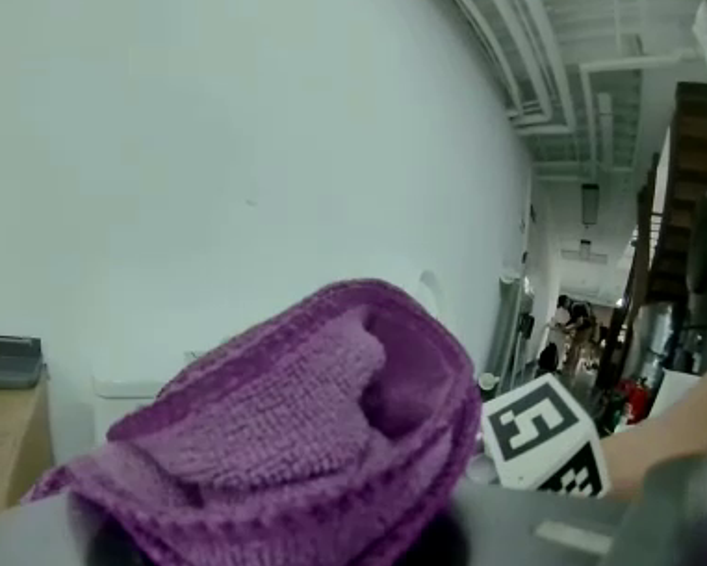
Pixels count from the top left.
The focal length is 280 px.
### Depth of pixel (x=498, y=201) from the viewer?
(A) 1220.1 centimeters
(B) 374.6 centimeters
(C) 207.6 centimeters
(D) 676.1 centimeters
(C) 207.6 centimeters

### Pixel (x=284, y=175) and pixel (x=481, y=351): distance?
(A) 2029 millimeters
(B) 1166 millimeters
(A) 2029 millimeters

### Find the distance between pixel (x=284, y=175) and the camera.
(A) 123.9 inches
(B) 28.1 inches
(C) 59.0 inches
(B) 28.1 inches

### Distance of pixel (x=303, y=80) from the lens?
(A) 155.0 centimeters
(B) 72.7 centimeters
(B) 72.7 centimeters

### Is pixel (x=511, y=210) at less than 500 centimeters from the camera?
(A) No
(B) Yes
(B) Yes

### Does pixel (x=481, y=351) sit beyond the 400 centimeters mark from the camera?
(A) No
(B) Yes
(A) No

